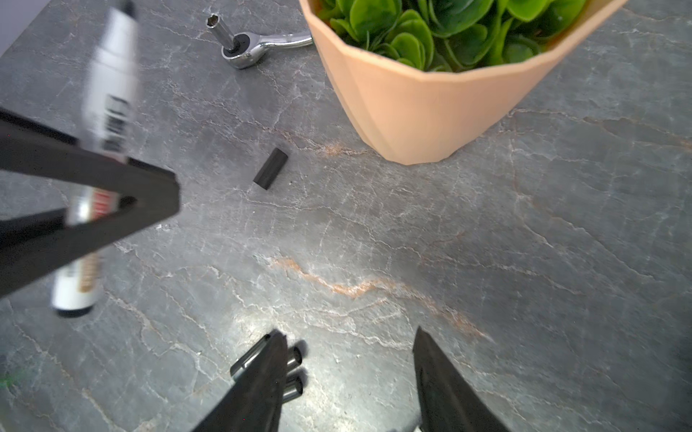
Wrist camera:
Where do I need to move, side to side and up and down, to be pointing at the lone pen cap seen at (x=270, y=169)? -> Just 6.8 cm to the left and 1.9 cm up.
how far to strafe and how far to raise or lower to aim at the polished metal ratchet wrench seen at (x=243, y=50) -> The offset is 9.8 cm to the left and 10.9 cm up.
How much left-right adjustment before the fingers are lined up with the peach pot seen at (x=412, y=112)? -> Roughly 2.9 cm to the right.
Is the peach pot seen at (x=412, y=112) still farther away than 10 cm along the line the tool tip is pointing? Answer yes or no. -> no
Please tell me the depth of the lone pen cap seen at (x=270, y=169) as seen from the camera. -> Close to 21.8 cm.
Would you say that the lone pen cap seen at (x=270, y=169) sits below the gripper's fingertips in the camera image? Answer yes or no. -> No.
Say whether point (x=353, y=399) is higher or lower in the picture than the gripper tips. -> In the picture, point (x=353, y=399) appears lower than the gripper tips.
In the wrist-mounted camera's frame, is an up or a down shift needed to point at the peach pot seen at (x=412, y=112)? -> That's a move up.
